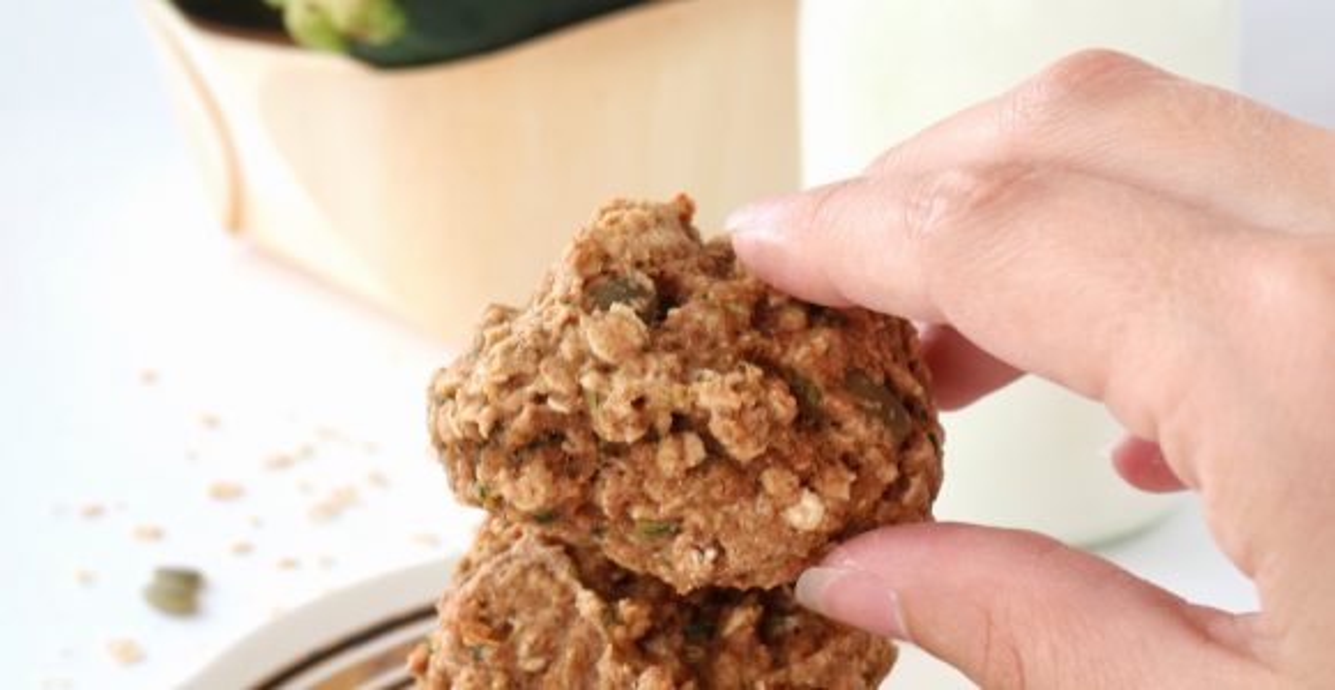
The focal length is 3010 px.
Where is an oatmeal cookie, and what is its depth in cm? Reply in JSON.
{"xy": [689, 410], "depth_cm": 35.6}
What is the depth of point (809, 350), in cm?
36.3
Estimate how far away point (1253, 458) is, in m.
0.310
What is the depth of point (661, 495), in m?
0.357
